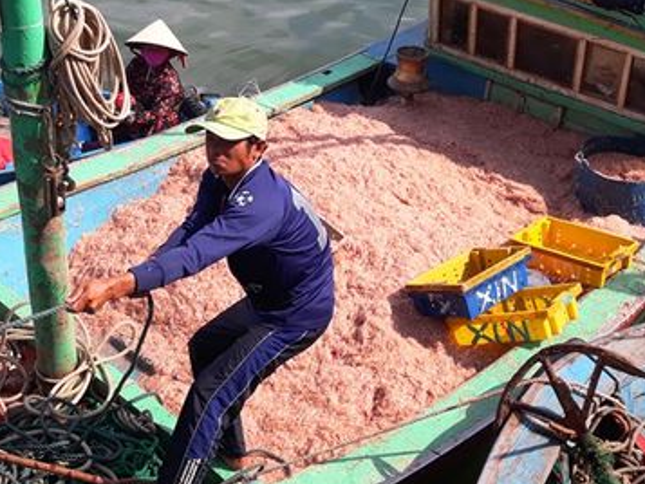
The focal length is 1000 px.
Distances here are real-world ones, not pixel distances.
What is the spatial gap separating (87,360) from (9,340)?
0.50 m

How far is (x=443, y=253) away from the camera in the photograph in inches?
230

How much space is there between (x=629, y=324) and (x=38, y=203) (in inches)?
126

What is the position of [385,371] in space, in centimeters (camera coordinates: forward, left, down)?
(495, -31, 64)

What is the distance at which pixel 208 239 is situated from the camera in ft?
11.9

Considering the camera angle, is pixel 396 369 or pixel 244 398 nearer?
pixel 244 398

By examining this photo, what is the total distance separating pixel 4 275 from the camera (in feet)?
18.1

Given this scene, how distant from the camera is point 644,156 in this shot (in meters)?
6.58

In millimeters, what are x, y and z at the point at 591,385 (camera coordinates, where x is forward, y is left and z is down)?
(4048, -1068, 572)

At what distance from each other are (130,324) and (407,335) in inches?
56.1

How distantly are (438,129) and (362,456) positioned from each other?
11.2 feet

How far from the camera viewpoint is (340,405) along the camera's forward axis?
475 centimetres

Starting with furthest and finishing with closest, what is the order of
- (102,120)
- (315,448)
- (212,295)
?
(212,295), (315,448), (102,120)

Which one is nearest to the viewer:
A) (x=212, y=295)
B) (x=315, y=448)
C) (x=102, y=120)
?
(x=102, y=120)

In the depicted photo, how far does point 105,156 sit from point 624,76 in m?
3.40

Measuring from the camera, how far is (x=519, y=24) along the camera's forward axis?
23.0ft

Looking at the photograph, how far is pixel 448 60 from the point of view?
7.58 metres

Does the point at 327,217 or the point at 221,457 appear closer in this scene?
the point at 221,457

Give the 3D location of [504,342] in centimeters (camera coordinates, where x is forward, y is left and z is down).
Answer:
(508, -91, 50)

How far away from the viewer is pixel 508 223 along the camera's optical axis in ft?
20.7

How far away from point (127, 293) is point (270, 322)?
74 centimetres

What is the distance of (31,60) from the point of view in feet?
12.4

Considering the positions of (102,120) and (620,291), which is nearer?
(102,120)
